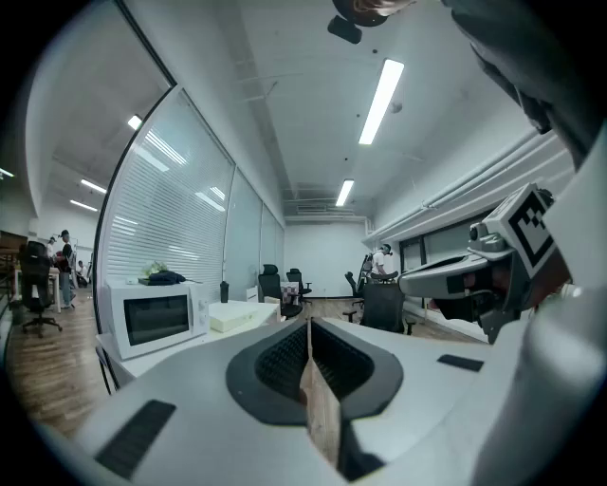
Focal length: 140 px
Input: Please estimate how far pixel (214,334) lies from pixel (429,189). (Unit: feet)
Output: 11.3 feet.
Input: Is pixel (429,189) set back farther from the camera than pixel (361,311)? True or false?
Output: False.
Input: Pixel (360,197) further away than pixel (331,168)? True or false?
Output: True.
Input: Camera-to-pixel (353,307) range, in feet?
Output: 11.9 feet.
Input: Tell me how far into the scene pixel (358,221) sits, measured from the camera. (Unit: feet)
Output: 16.1 feet.
Input: Compute the depth of pixel (214,334) in camera coordinates. (Unit: feet)
Output: 1.9 feet.
